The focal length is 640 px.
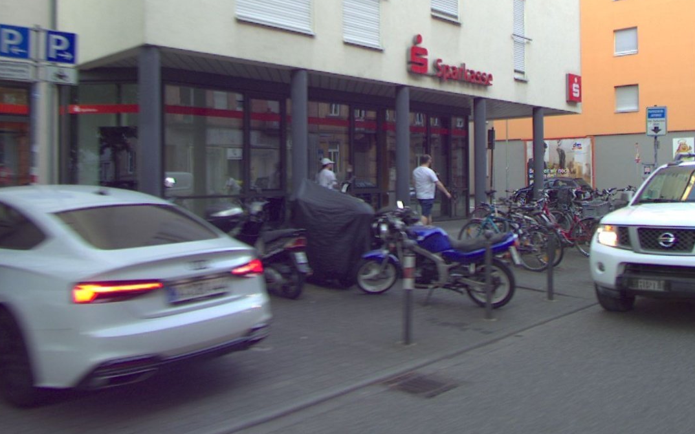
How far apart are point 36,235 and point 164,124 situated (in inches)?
289

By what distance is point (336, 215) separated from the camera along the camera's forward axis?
8337mm

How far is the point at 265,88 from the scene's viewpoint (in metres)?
13.2

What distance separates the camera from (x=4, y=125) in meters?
13.7

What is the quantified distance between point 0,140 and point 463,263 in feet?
28.7

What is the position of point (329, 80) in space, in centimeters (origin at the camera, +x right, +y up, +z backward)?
(-41, 285, -1375)

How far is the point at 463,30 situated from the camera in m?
15.5

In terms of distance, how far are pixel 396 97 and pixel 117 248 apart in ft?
34.6

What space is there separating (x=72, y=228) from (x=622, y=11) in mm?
33380

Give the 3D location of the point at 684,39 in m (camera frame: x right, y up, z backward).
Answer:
(15.75, 8.03, -30.40)

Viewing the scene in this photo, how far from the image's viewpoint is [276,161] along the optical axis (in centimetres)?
1450

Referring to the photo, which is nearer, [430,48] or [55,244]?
[55,244]

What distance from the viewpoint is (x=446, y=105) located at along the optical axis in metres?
18.0

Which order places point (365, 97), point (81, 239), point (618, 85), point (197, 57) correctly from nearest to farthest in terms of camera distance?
point (81, 239) → point (197, 57) → point (365, 97) → point (618, 85)

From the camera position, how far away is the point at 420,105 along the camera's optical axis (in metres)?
17.2

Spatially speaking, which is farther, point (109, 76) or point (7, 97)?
point (7, 97)

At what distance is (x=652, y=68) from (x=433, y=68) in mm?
21400

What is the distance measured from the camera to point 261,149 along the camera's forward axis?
17.4m

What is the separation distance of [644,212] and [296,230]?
3.85 meters

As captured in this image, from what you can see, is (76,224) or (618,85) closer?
(76,224)

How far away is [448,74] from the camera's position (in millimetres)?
14870

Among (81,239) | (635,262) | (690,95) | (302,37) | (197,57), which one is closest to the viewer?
(81,239)

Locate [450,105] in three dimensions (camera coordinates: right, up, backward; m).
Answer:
(2.89, 3.05, -18.19)
